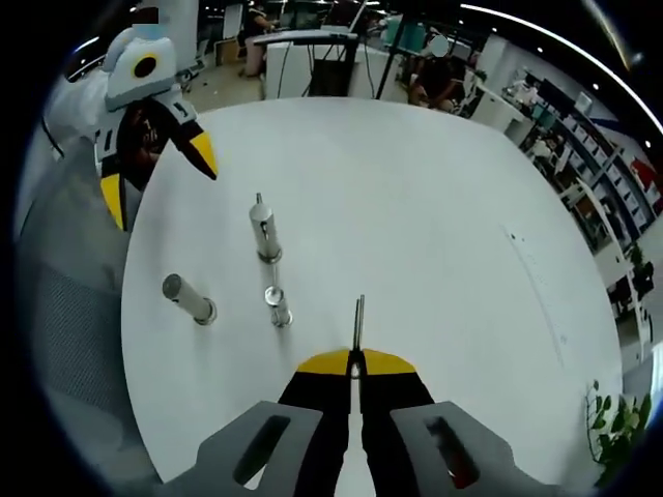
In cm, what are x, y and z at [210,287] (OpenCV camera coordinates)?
(-13.1, 3.3, 18.6)

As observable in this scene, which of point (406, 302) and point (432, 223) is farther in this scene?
point (432, 223)

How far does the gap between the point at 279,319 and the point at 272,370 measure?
0.05m

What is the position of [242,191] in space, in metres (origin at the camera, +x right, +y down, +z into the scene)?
(-0.130, -0.080, 0.253)

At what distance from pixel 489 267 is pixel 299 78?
201.1 centimetres

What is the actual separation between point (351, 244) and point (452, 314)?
13.6cm

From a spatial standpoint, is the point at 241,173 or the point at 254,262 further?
the point at 241,173

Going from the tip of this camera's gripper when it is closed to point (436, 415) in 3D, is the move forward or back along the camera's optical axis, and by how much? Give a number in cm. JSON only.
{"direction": "back", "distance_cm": 7.8}

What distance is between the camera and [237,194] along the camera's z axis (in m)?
0.25

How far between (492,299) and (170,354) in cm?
36.9

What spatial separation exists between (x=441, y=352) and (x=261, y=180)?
0.30m

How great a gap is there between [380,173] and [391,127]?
0.595 ft

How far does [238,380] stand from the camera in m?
0.15

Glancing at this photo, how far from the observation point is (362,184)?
0.29 meters

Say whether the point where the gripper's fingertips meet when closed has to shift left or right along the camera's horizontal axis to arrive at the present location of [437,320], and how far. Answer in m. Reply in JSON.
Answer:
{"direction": "right", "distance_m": 0.094}

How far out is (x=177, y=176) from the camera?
25.1cm

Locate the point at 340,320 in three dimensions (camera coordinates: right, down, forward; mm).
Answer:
(-4, 61, 195)

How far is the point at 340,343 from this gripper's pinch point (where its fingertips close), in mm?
61

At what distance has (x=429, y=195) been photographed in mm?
309

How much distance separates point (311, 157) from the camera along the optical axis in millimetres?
306

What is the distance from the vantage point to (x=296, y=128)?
34.7 centimetres

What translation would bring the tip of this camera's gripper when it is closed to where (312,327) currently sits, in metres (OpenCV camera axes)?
(-0.032, 0.004, 0.062)

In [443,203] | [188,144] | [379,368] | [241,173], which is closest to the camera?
[379,368]

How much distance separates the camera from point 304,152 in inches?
12.22

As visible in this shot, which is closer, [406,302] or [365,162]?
[406,302]

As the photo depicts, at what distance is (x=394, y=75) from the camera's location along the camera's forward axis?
1.50 m

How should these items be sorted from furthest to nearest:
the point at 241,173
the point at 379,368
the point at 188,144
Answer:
the point at 241,173
the point at 188,144
the point at 379,368
